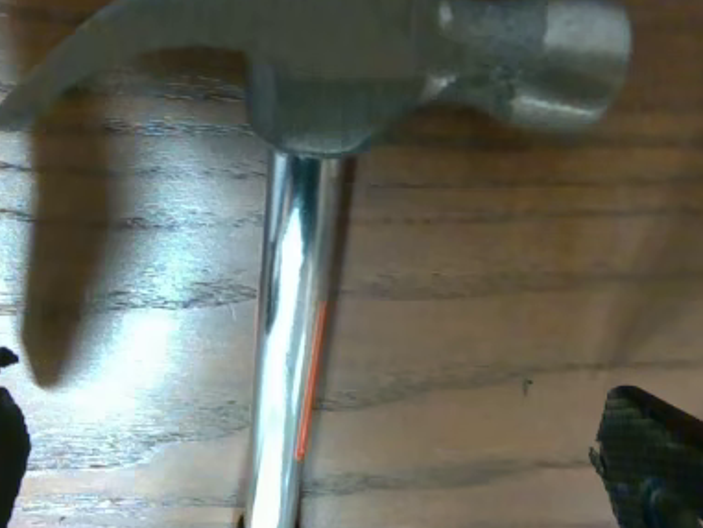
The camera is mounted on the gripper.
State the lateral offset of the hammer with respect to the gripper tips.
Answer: Right: 0.007m
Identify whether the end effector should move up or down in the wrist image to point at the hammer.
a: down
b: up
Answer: b: up
